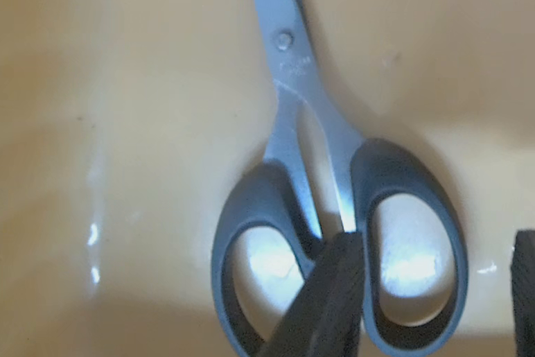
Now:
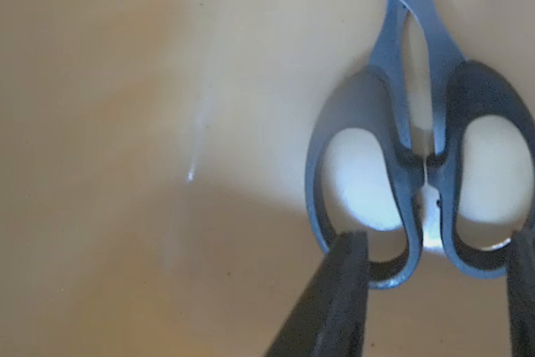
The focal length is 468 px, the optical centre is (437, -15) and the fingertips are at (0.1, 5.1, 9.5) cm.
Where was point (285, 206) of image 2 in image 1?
[196, 311]
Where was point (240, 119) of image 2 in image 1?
[136, 230]
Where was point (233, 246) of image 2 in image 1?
out of view
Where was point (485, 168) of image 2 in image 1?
[400, 244]
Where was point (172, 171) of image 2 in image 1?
[70, 294]
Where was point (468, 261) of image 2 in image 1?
[396, 343]
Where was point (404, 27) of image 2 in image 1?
[298, 114]
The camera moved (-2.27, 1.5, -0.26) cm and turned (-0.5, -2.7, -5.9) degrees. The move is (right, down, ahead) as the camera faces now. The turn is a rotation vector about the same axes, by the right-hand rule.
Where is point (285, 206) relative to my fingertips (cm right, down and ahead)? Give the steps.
Same point in image 1: (196, 311)
Lens distortion: small
Corrected for the turn = (196, 311) rotated by (0.5, 2.7, 5.9) degrees = (194, 273)
Disparity in x = 194 − 285 = -91 px
Pixels from centre = 194 − 437 = -243 px
Depth = (focal length × move right − pixels from centre × move ahead) ÷ disparity = (468 × (-2.27) − (-243) × (-0.26)) ÷ (-91) = (-1062.36 − 63.18) ÷ (-91) = -1125.54 ÷ (-91) = 12.4 cm
Right of the camera ≈ -4.0 cm
Down from the camera ≈ 5.4 cm
From the fingertips = (right, down, depth) − fingertips = (-4.0, 5.4, 12.4) − (0.1, 5.1, 9.5) = (-4.1, 0.3, 2.9) cm
Between the fingers? no
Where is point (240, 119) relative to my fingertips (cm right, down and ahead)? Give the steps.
Same point in image 1: (136, 230)
Lens distortion: small
Corrected for the turn = (136, 230) rotated by (0.5, 2.7, 5.9) degrees = (145, 188)
Disparity in x = 145 − 240 = -95 px
Pixels from centre = 145 − 437 = -292 px
Depth = (focal length × move right − pixels from centre × move ahead) ÷ disparity = (468 × (-2.27) − (-292) × (-0.26)) ÷ (-95) = (-1062.36 − 75.92) ÷ (-95) = -1138.28 ÷ (-95) = 12.0 cm
Right of the camera ≈ -5.0 cm
Down from the camera ≈ 3.2 cm
From the fingertips = (right, down, depth) − fingertips = (-5.0, 3.2, 12.0) − (0.1, 5.1, 9.5) = (-5.1, -1.9, 2.5) cm
Between the fingers? no
